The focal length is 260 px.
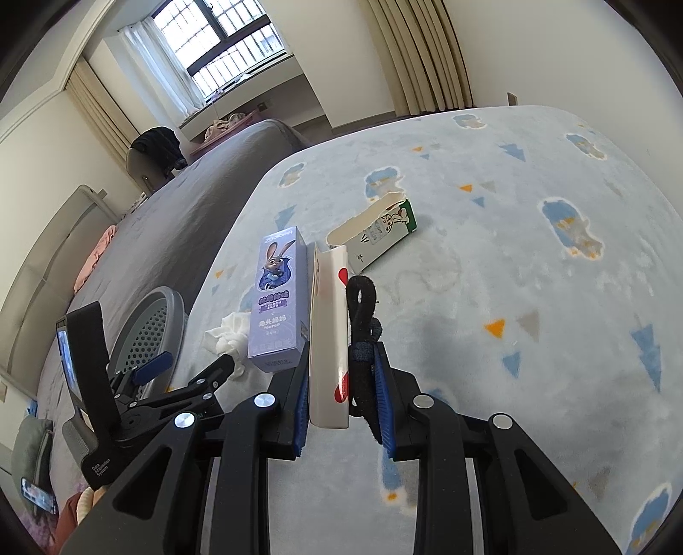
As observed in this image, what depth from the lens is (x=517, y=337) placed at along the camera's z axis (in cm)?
15.5

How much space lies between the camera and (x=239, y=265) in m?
0.338

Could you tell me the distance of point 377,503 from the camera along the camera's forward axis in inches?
5.01

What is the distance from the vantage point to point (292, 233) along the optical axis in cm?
27.3

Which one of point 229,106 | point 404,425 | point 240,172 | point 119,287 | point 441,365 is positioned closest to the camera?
point 404,425

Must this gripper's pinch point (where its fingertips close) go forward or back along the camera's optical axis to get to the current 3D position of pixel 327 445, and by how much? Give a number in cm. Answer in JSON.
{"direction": "forward", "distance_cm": 3.5}

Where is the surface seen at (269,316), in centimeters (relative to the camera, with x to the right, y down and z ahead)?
(-6.1, 2.1, 21.0)

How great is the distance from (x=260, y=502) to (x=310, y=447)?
142 mm

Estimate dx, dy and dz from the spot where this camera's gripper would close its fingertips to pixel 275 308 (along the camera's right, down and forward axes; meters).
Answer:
(-0.057, -0.023, 0.085)

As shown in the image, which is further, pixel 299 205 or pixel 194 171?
pixel 194 171

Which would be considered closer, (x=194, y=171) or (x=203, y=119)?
(x=194, y=171)

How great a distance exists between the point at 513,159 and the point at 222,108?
2.496 meters

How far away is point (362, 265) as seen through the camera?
0.243m

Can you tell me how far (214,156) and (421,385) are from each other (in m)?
1.057

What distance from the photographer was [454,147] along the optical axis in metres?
0.320

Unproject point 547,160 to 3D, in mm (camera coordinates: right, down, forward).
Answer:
(271, -174, 236)

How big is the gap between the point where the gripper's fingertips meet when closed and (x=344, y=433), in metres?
0.073

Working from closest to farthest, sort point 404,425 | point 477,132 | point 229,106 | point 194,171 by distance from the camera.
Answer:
point 404,425, point 477,132, point 194,171, point 229,106

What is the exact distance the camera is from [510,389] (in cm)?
13.8

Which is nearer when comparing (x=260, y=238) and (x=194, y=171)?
(x=260, y=238)

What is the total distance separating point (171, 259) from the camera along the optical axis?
0.532 m

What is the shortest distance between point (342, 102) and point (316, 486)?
2.073 meters

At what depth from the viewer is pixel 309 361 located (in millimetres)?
101

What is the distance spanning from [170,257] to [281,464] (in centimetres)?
56.3

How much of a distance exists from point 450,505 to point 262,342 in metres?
0.179

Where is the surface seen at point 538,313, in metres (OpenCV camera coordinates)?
(0.145, 0.017, 0.155)

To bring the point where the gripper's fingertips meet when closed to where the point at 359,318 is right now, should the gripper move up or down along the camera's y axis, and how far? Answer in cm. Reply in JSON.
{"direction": "up", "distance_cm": 2.5}
